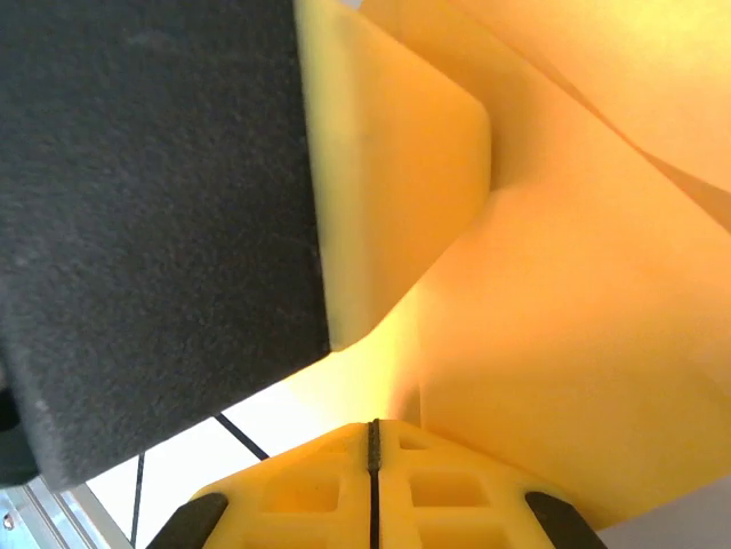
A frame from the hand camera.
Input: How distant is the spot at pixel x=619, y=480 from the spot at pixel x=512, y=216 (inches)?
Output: roughly 1.8 inches
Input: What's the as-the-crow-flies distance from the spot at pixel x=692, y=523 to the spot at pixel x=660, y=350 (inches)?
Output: roughly 1.1 inches
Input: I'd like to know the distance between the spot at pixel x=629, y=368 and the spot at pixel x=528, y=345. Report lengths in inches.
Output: roughly 0.6 inches
